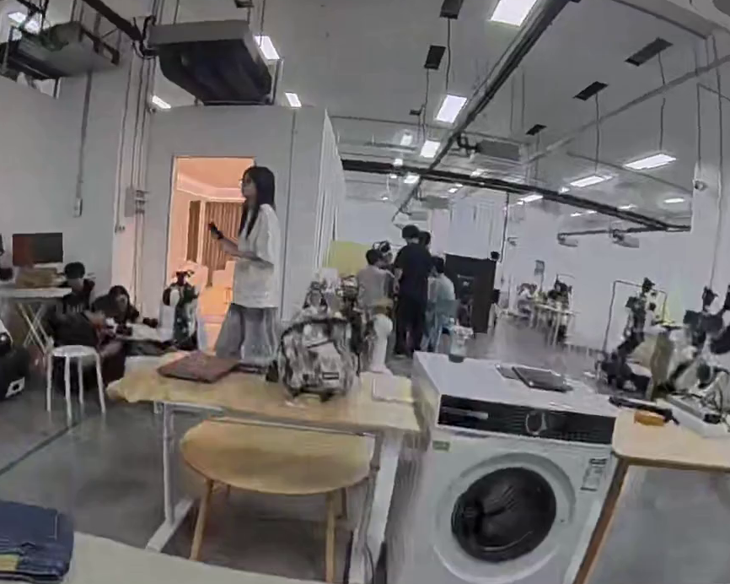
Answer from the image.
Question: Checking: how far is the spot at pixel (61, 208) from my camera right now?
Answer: 5.18 meters.

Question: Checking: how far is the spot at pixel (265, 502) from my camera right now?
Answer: 2.04 meters.

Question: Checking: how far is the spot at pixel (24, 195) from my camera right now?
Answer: 4.50 meters.

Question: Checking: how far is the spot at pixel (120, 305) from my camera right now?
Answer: 3.46 meters.

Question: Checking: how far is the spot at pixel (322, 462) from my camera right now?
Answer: 1.65 meters.

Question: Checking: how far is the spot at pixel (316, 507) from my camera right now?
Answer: 2.08 meters.

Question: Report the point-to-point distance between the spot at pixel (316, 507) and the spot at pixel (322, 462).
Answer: 0.59 meters.

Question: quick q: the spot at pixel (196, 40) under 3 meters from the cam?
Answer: No.

